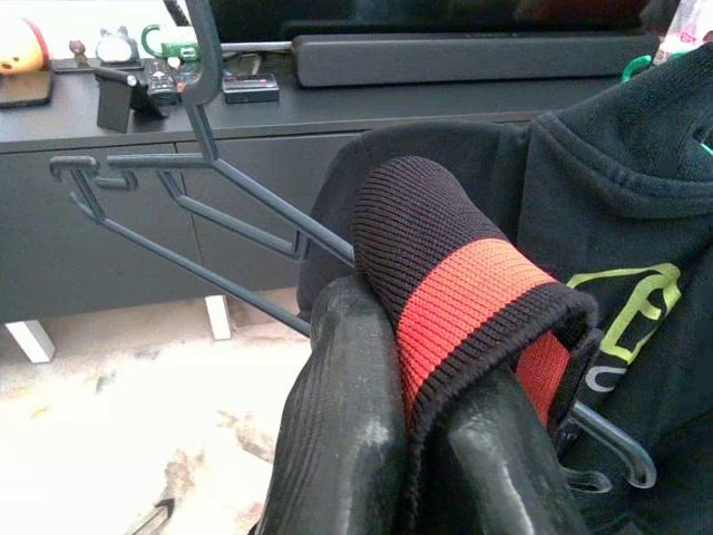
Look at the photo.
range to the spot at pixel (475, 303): 6.2 cm.
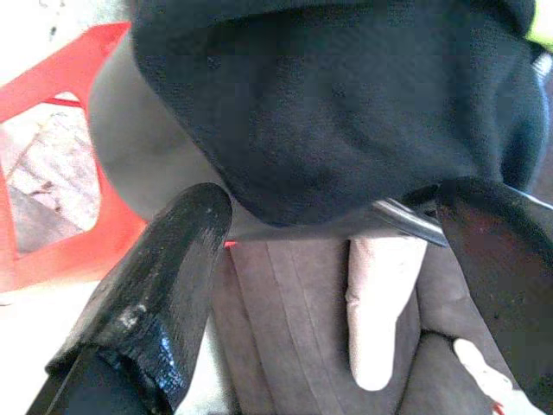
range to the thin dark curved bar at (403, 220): 10.9 cm.
